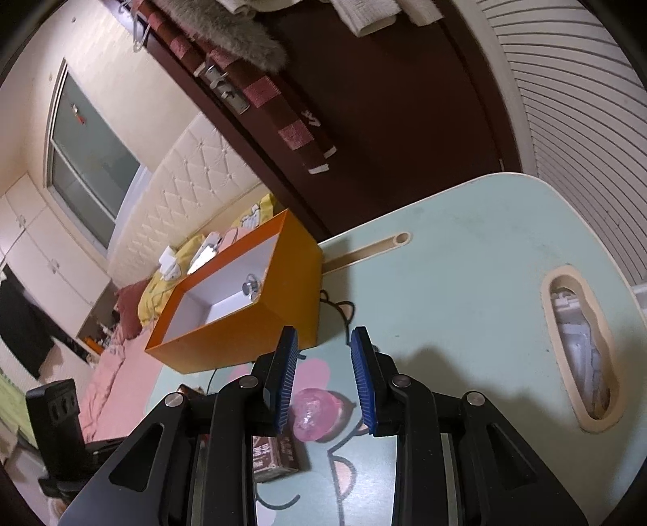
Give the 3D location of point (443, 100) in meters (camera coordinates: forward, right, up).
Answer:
(0.491, 0.326, 0.456)

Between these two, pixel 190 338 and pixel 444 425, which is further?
pixel 190 338

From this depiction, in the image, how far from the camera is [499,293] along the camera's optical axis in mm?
131

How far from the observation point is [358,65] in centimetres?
47.1

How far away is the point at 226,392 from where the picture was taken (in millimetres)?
67

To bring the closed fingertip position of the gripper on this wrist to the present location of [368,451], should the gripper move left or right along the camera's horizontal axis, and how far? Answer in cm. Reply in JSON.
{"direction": "right", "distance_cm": 2.6}

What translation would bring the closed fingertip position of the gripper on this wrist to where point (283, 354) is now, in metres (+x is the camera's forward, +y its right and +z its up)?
(-0.038, -0.016, 0.005)

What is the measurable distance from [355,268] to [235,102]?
0.69 m

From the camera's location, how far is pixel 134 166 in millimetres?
844

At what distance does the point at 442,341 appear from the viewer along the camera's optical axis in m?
0.14

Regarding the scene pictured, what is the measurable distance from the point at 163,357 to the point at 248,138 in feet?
2.23

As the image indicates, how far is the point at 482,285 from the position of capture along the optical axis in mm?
143

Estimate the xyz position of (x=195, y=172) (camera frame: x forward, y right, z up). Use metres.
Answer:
(0.796, -0.477, 0.374)

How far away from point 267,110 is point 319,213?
41.2cm

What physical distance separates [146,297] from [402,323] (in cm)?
122.2

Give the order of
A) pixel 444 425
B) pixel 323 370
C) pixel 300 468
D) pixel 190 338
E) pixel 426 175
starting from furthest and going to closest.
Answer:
pixel 426 175
pixel 190 338
pixel 323 370
pixel 300 468
pixel 444 425

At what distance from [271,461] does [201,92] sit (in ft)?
2.85

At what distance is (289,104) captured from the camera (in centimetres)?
53.1

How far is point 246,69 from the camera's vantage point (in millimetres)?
445

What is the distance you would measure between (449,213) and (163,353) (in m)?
0.35

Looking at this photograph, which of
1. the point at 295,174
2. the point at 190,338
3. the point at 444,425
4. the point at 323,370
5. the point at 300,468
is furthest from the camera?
the point at 295,174

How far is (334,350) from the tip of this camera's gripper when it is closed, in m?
0.06

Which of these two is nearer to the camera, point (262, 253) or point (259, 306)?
point (259, 306)

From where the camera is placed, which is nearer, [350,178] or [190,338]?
[190,338]

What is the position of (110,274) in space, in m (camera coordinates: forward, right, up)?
(1.583, -1.837, -0.026)

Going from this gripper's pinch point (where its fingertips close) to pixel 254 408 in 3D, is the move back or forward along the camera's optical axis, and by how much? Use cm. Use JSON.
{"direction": "back", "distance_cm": 6.3}

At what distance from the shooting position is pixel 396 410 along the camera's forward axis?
0.224ft
